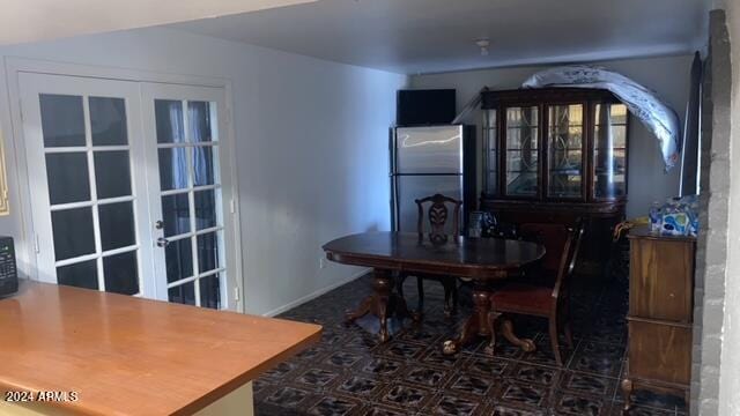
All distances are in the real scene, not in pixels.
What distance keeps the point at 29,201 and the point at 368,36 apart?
7.93 feet

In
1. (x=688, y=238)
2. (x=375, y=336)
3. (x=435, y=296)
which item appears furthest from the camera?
(x=435, y=296)

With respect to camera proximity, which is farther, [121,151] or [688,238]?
[121,151]

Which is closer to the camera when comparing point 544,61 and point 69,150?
point 69,150

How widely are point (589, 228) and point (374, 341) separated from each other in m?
2.68

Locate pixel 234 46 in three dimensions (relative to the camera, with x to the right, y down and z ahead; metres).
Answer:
(-1.00, -1.19, 4.11)

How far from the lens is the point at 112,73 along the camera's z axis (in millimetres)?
3217

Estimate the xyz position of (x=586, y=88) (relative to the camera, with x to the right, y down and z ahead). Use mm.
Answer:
(2061, -1138, 5316)

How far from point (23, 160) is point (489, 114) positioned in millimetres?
4356

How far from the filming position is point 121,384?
1.52 meters

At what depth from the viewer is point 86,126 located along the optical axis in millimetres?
3096

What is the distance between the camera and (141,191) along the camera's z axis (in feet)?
11.2

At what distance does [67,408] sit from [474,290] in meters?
2.81

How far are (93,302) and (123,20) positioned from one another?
113cm

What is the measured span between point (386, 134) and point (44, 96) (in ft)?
12.8

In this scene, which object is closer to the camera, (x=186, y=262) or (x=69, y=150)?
(x=69, y=150)

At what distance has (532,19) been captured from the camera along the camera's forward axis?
3.58m

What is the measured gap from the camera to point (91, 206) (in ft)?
10.4

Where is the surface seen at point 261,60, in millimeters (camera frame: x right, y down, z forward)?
(-849, -1158, 4391)

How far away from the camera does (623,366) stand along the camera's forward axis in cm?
349

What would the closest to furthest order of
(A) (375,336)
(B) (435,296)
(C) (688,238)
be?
1. (C) (688,238)
2. (A) (375,336)
3. (B) (435,296)

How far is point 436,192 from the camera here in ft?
19.6

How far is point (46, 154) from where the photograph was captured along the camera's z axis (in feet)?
9.60
